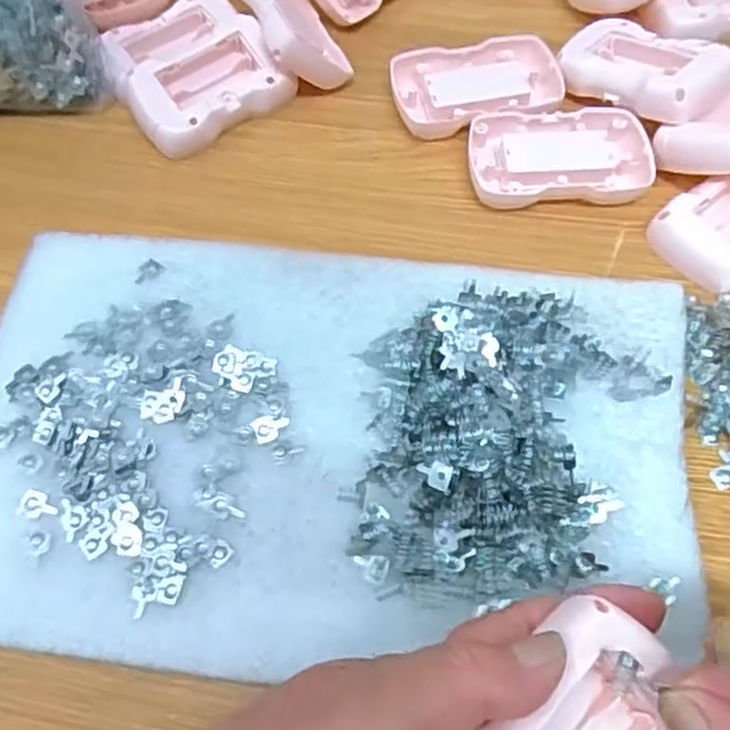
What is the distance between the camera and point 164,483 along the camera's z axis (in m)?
0.298

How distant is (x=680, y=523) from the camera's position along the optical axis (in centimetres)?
29.0

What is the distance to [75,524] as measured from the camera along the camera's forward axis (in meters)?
0.290

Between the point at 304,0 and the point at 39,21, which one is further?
the point at 304,0

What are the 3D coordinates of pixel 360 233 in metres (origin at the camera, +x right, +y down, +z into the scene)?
(-0.002, -0.065, 0.366)

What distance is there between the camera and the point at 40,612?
276 millimetres

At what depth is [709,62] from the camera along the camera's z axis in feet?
1.229

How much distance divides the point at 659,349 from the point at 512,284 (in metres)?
0.069

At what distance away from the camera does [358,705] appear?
7.23 inches

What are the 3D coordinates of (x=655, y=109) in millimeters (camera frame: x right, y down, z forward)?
(146, -128, 372)

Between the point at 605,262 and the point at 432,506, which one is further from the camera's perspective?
the point at 605,262

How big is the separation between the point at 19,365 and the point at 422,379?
0.581 feet

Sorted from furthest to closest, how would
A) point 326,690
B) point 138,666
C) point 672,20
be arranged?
point 672,20 > point 138,666 > point 326,690

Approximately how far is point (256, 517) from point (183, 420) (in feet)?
0.176

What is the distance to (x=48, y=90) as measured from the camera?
39.2cm

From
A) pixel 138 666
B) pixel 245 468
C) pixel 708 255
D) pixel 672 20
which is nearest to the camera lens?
pixel 138 666

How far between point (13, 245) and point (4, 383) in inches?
3.56

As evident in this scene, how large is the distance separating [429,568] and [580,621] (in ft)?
0.225

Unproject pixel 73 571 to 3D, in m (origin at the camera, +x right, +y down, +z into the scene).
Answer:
(-0.113, 0.080, 0.283)

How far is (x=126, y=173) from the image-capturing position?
394 millimetres

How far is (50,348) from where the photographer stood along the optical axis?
1.075 ft

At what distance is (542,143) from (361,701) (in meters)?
0.288
